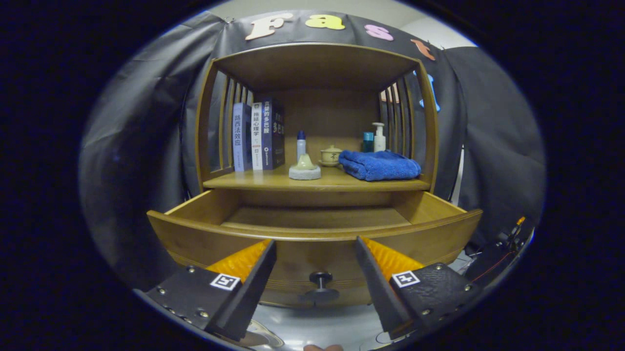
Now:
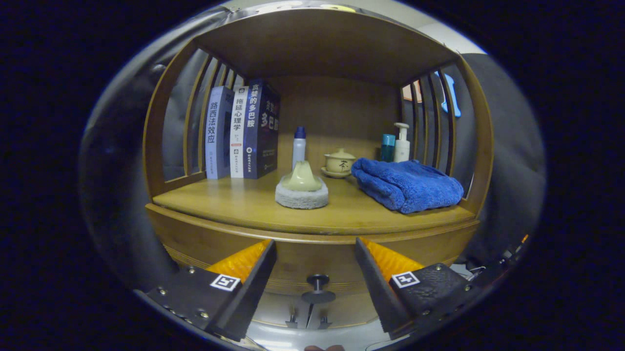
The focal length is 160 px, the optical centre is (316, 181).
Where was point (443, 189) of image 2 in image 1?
[397, 166]
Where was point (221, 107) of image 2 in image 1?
[243, 119]
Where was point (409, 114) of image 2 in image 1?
[385, 113]
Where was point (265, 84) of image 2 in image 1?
[274, 100]
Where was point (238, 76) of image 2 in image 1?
[249, 91]
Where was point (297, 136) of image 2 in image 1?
[299, 138]
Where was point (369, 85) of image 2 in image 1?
[352, 93]
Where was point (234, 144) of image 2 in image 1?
[255, 146]
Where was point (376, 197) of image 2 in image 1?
[352, 173]
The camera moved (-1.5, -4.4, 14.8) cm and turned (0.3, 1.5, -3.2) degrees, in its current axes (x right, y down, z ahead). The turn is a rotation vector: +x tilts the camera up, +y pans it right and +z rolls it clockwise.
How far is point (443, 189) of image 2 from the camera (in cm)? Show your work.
Same point in image 1: (397, 166)
Lens distortion: too large to triangulate
Estimated depth: about 18.3 cm
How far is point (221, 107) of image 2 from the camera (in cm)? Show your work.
Same point in image 1: (243, 119)
Lens distortion: too large to triangulate
Estimated depth: about 27.2 cm
